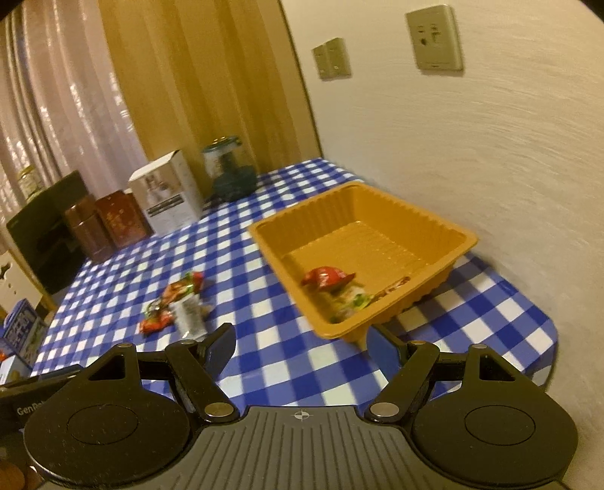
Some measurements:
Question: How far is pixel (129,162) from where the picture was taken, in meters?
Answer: 1.386 m

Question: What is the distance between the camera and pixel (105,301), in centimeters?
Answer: 51.3 cm

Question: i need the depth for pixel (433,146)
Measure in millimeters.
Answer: 350 mm

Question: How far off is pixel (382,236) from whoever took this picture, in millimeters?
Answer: 437 mm

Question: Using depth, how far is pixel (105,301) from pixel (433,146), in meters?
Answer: 0.691 m

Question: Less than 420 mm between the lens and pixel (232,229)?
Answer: no

